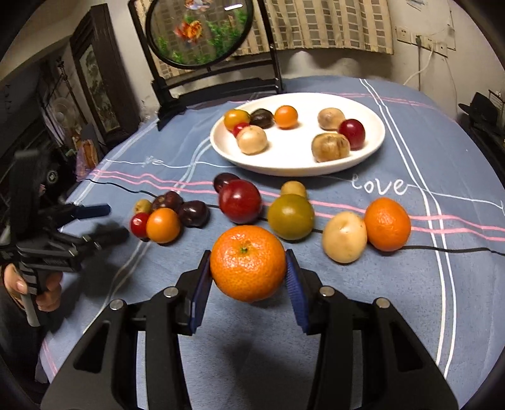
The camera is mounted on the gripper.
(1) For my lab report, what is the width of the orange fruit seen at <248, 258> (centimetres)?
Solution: Roughly 4.2 centimetres
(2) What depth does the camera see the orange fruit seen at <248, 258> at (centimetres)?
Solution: Roughly 9.7 centimetres
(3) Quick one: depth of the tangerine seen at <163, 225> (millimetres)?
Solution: Roughly 179 millimetres
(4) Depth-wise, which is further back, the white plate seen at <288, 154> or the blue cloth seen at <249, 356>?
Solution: The white plate
